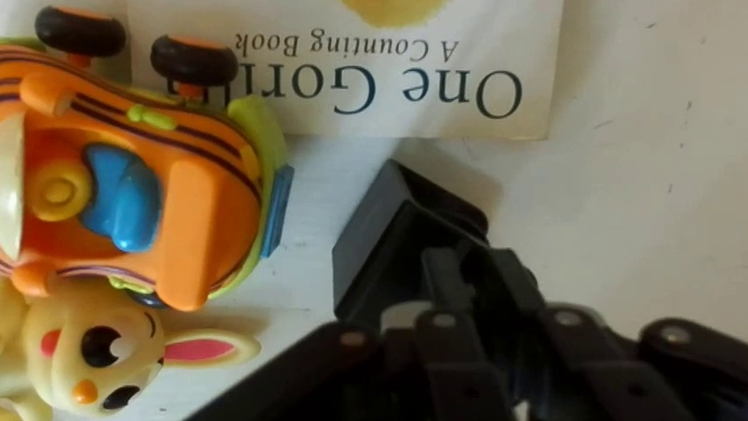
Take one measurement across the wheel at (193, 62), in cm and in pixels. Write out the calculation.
Physical size ≈ 2.8 cm
Edges: (150, 54), (237, 71)
Size in the image = √((237 - 150)² + (71 - 54)²) = 89 px
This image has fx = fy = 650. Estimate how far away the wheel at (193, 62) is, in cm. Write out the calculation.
Depth = focal length × physical size / size in the image = 650 × 2.8 / 89 = 20.4 cm
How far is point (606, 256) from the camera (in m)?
0.279
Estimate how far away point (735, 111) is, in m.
0.262
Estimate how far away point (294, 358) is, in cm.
11.3
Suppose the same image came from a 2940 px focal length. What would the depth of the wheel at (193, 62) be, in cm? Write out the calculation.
Depth = focal length × physical size / size in the image = 2940 × 2.8 / 89 = 92.5 cm
